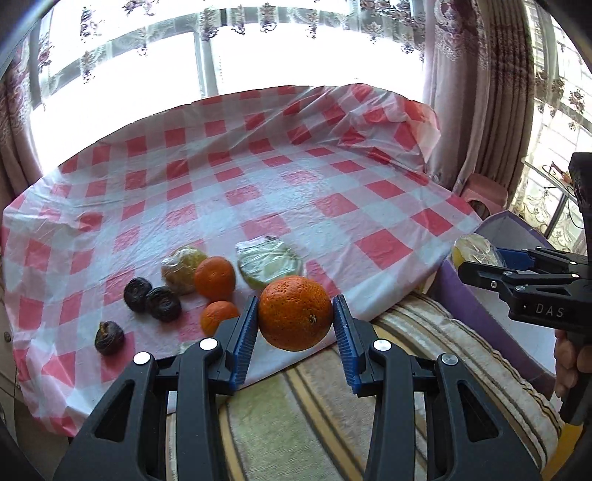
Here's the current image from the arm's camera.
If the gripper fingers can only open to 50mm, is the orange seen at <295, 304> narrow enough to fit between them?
yes
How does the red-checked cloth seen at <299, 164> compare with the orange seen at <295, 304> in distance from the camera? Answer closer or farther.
farther
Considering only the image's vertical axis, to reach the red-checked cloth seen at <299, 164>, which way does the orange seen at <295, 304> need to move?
up
